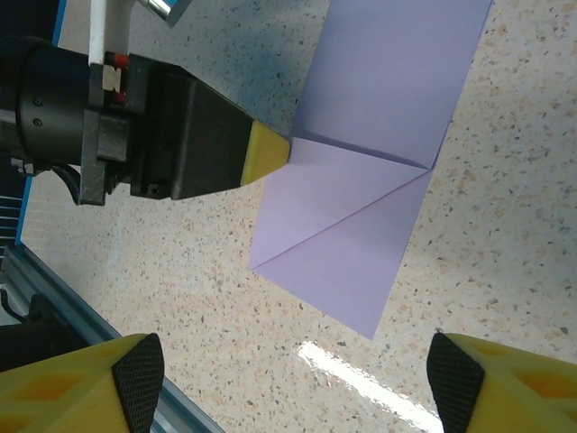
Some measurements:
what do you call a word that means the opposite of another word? an antonym
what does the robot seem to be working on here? folding a sheet of paper
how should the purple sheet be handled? gently, so it doesn't tear or crumple
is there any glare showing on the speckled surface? yes, a bright streak near the bottom
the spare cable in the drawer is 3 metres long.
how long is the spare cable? 3 metres
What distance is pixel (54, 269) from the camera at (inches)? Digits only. 19.1
